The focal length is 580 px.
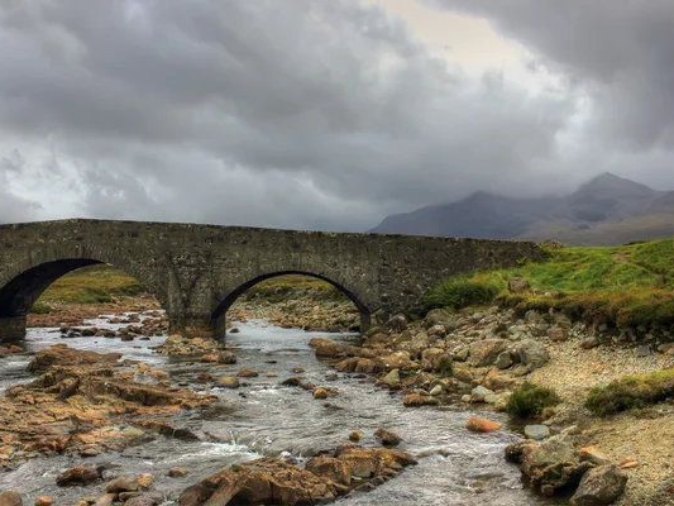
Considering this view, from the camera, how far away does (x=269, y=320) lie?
4273 cm

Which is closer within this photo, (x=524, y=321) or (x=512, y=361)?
(x=512, y=361)

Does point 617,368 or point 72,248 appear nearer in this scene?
point 617,368

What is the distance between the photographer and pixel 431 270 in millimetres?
28532

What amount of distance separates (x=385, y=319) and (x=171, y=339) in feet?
32.8

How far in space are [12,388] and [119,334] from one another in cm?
1779

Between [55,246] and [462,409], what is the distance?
2227 cm

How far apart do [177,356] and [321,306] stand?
73.9 ft

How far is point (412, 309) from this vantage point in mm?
28288

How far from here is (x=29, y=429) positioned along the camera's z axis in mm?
11836

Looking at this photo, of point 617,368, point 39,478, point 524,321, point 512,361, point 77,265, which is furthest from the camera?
point 77,265

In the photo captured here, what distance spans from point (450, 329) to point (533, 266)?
787 centimetres

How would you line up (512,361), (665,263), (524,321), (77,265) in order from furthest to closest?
(77,265) > (665,263) > (524,321) > (512,361)

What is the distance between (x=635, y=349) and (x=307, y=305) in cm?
3463

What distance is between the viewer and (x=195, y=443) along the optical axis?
11402mm

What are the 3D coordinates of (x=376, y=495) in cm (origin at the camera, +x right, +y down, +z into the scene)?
(58, 358, 860)

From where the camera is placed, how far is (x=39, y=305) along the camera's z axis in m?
46.8

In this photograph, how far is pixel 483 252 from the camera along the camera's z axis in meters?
28.9

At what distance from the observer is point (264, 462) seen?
9613mm

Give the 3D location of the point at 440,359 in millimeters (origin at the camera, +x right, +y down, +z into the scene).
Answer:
(3106, 3207, 17521)

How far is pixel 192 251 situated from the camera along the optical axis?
27663 mm

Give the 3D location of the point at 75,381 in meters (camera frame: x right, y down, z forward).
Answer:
(-6.82, 3.34, 14.97)
